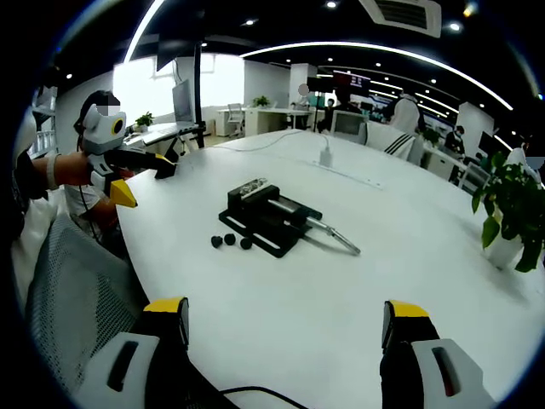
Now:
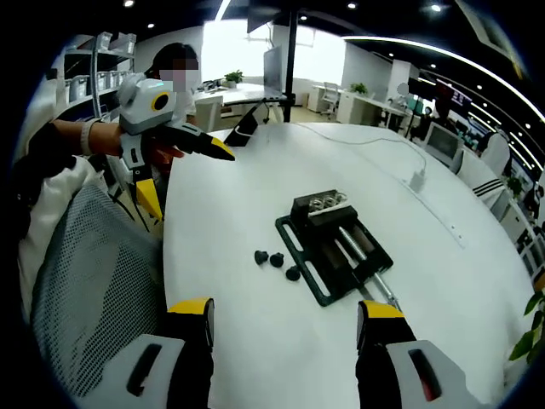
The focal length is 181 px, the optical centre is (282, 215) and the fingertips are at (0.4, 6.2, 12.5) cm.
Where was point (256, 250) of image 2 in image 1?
[211, 237]
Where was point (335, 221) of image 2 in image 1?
[263, 196]
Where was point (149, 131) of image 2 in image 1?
[108, 153]
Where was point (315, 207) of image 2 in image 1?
[245, 192]
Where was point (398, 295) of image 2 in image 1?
[333, 226]
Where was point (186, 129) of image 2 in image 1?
[134, 151]
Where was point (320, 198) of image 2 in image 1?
[247, 185]
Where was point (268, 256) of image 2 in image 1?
[222, 238]
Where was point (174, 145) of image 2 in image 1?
[126, 166]
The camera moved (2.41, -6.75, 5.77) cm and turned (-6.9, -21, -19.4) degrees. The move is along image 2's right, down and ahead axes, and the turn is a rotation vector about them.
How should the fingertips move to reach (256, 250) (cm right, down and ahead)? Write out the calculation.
Same point in image 1: (211, 237)
Lens distortion: small
With the camera's turn undone = (211, 237) rotated by (6.9, 21, 19.4) degrees = (280, 202)
Disparity in y = 202 - 250 = -48 px
Pixels from centre = 202 - 215 = -13 px
Depth = (focal length · move down - pixels from centre · move ahead) / disparity = (181 · (-6.75) - (-13) · 5.77) / (-48) = (-1221.75 - (-75.01)) / (-48) = -1146.74 / (-48) = 23.9 cm
Right of the camera ≈ -3.4 cm
Down from the camera ≈ 4.8 cm
From the fingertips = (right, down, depth) - fingertips = (-3.4, 4.8, 23.9) - (0.4, 6.2, 12.5) = (-3.8, -1.4, 11.4) cm
Would the fingertips close on that exact spot? no
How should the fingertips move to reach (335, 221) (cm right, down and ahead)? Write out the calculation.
Same point in image 1: (263, 196)
Lens distortion: small
With the camera's turn undone = (263, 196) rotated by (6.9, 21, 19.4) degrees = (341, 179)
Disparity in y = 179 - 221 = -42 px
Pixels from centre = 179 - 215 = -36 px
Depth = (focal length · move down - pixels from centre · move ahead) / disparity = (181 · (-6.75) - (-36) · 5.77) / (-42) = (-1221.75 - (-207.72)) / (-42) = -1014.03 / (-42) = 24.1 cm
Right of the camera ≈ 7.3 cm
Down from the camera ≈ 0.8 cm
From the fingertips = (right, down, depth) - fingertips = (7.3, 0.8, 24.1) - (0.4, 6.2, 12.5) = (6.9, -5.4, 11.6) cm
Would the fingertips close on that exact spot? no
